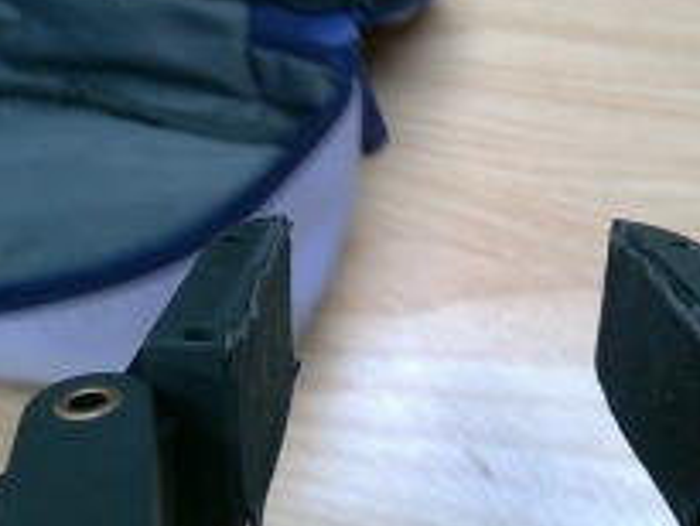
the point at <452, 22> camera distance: 24.7 cm
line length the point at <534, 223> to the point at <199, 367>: 13.3 cm
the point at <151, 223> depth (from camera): 19.9 cm
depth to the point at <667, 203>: 18.9 cm
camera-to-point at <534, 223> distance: 18.9 cm
